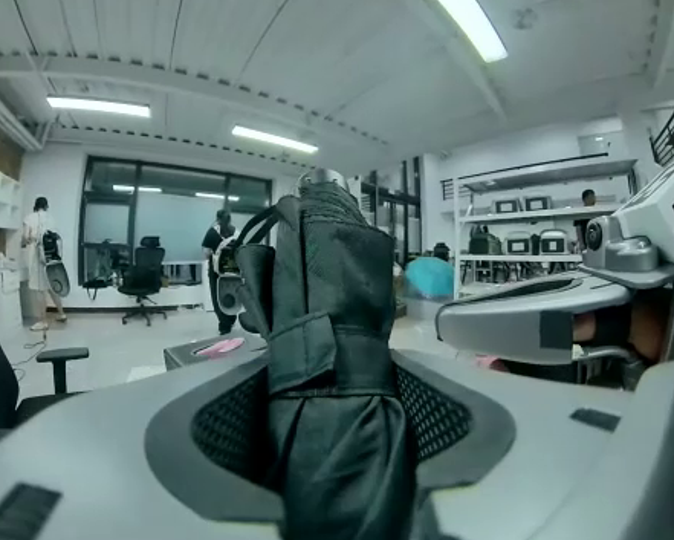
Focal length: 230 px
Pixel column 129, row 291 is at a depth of 2.548 metres.
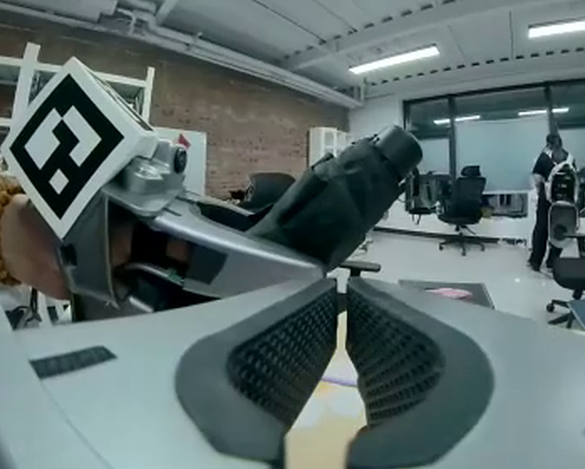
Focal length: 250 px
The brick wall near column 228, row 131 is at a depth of 3.280 metres.
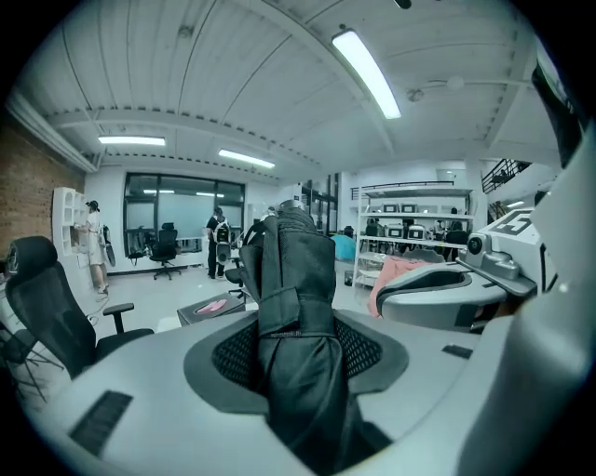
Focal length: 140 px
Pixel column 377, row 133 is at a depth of 2.010 metres.
